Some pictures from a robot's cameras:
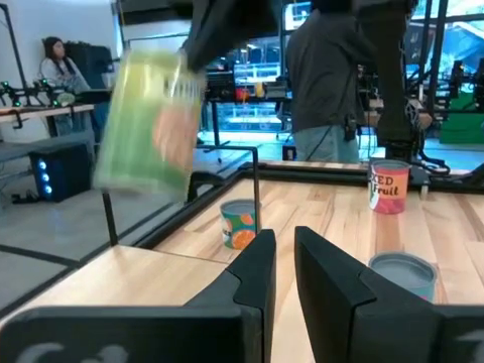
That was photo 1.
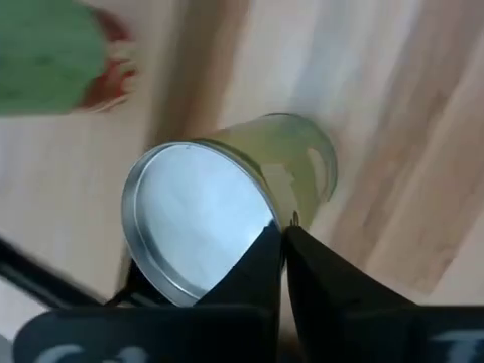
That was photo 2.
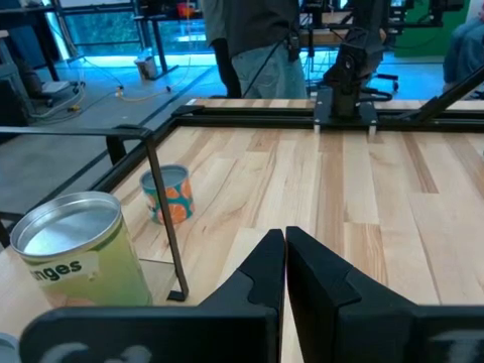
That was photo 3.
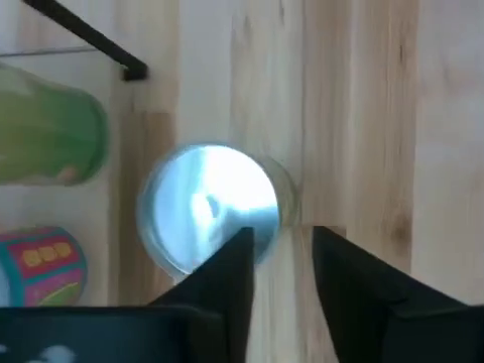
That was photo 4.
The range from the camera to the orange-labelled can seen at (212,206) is 6 in.
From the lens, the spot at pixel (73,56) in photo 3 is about 192 in away.
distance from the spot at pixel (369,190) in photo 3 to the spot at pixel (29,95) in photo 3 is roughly 165 in
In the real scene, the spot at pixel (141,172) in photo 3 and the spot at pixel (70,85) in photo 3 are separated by 162 in, point to point.
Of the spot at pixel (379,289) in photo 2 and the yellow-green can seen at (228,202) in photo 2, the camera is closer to the spot at pixel (379,289) in photo 2.
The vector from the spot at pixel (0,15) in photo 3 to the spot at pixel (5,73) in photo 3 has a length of 30 in.
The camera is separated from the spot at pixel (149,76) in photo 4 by 10 in.
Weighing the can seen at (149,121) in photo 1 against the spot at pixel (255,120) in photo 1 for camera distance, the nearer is the can seen at (149,121) in photo 1.
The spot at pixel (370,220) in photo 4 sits 9 in from the camera.
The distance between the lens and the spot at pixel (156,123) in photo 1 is 9 in.
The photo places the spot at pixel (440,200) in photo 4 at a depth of 8 in.
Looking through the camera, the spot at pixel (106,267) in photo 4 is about 9 in away.
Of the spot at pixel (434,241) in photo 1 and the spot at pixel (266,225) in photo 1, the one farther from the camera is the spot at pixel (266,225) in photo 1.
